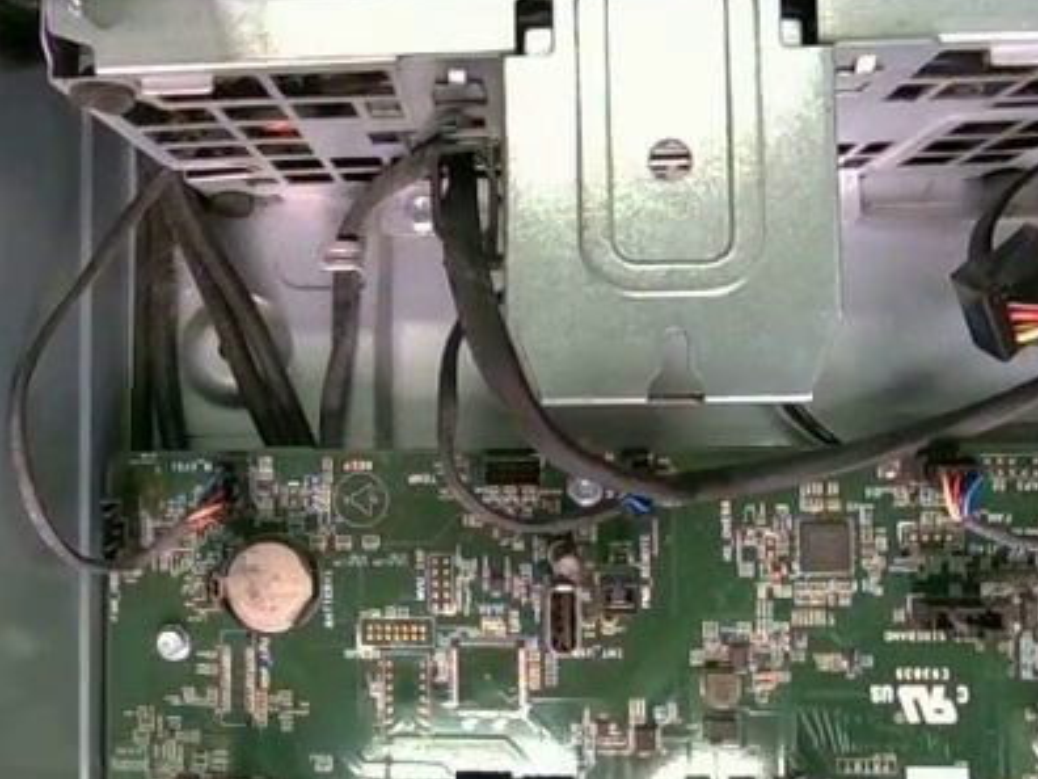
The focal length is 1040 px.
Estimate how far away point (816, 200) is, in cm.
15.0
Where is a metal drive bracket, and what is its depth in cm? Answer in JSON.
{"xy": [672, 182], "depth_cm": 15.1}
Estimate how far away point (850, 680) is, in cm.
22.4
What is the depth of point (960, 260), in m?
0.239
